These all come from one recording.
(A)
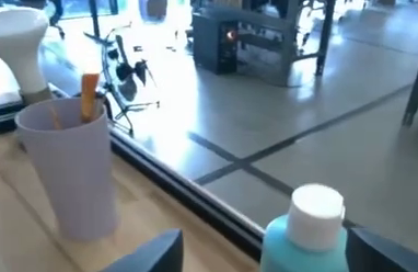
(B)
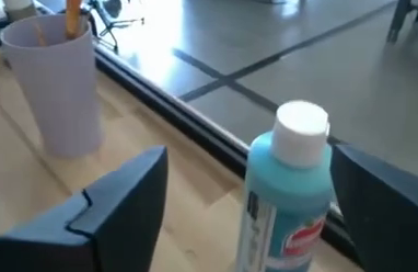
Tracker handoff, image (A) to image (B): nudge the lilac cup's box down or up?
up
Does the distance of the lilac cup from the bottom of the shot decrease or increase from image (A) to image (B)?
increase
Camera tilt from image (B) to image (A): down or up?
up
